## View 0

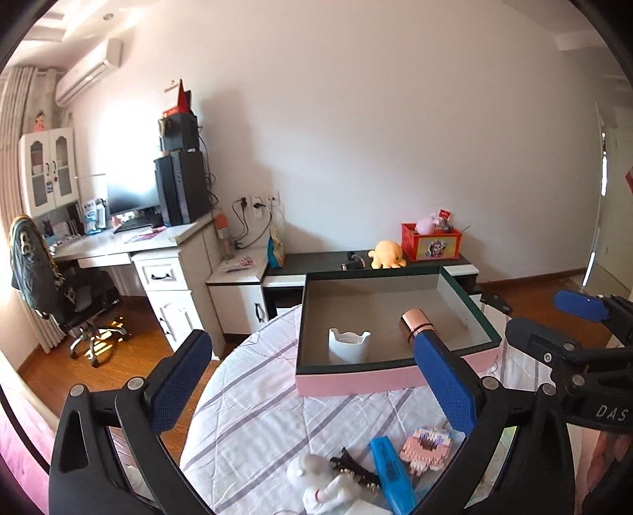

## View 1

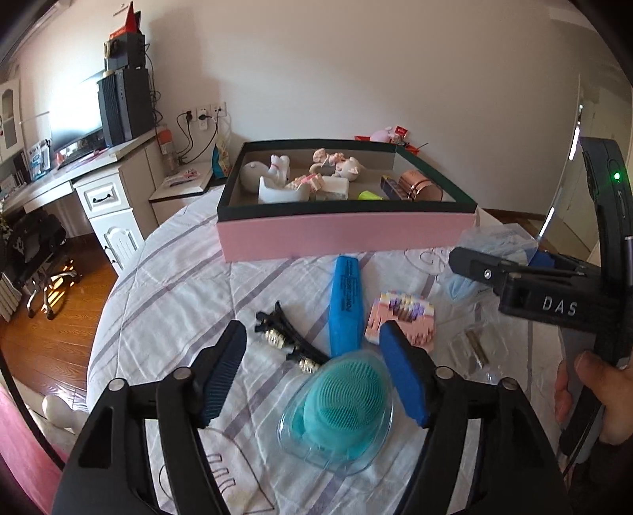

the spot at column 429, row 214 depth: 0.7 ft.
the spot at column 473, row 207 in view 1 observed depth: 0.8 ft.
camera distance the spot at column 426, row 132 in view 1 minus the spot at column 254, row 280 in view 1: 3.7 ft.
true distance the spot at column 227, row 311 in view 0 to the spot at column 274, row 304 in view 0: 0.9 ft.
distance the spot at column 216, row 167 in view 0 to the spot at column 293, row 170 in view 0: 1.6 ft.
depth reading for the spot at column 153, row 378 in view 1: 0.4 ft.
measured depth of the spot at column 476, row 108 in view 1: 3.9 ft.
